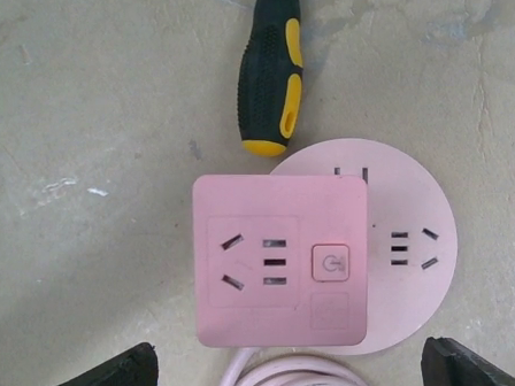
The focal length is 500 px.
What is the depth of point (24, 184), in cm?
24.2
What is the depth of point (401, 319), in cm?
23.2
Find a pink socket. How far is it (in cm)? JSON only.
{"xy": [281, 261], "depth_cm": 16.2}
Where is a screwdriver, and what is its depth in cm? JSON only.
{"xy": [271, 66], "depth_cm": 21.5}
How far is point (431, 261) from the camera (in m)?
0.230
